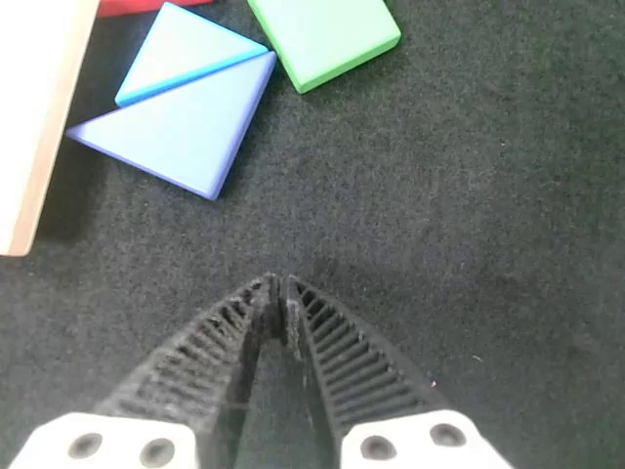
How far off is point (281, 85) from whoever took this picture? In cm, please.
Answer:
14.4
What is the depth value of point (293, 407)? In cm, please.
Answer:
13.6
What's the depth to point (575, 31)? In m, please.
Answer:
0.148
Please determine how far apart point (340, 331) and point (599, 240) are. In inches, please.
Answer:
3.9
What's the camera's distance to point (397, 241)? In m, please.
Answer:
0.143
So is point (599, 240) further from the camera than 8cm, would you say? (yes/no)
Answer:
yes
